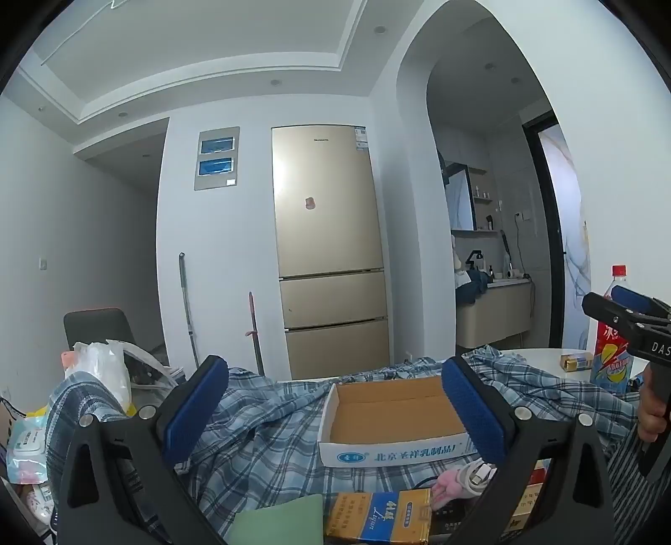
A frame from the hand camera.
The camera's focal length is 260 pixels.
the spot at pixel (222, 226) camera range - 1.62 m.
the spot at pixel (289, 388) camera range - 0.49 m.
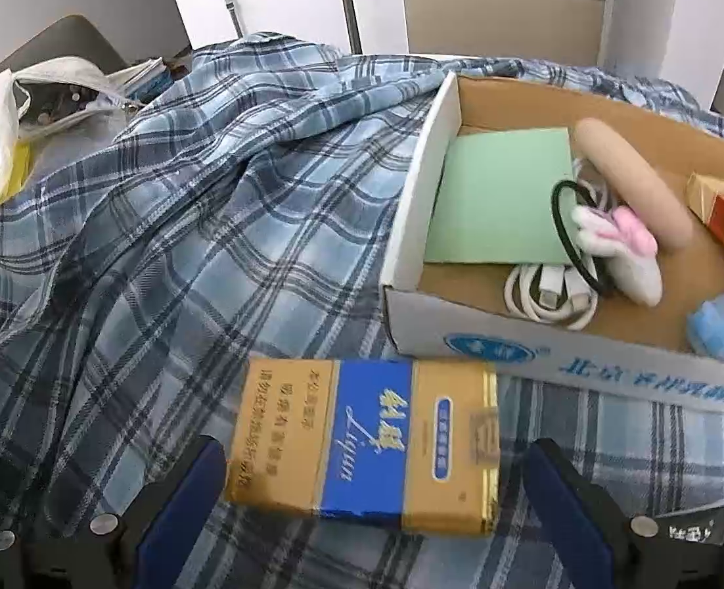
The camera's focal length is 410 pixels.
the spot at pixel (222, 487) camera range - 0.10 m.
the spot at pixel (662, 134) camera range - 0.20 m.
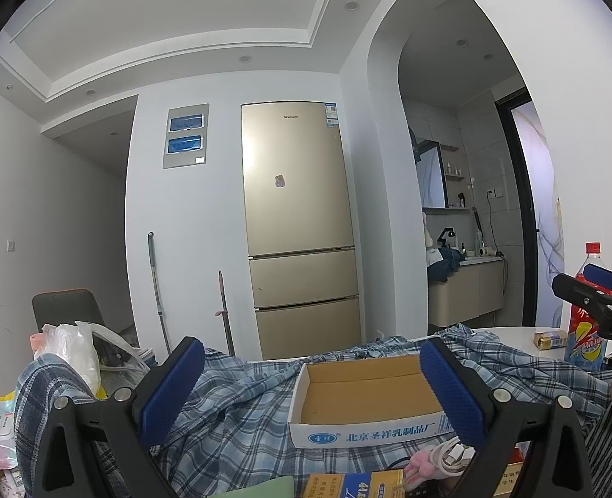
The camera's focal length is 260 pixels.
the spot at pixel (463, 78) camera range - 1.54 m.
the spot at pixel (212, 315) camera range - 1.63 m.
